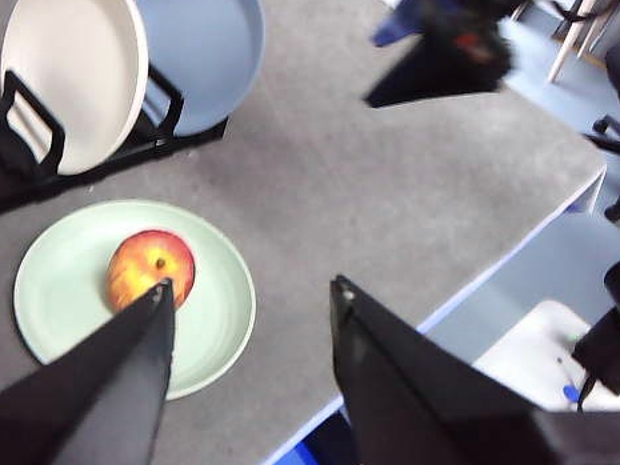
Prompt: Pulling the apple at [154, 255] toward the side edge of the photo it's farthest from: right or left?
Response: right

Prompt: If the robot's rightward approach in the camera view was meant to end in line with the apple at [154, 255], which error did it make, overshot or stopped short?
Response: overshot

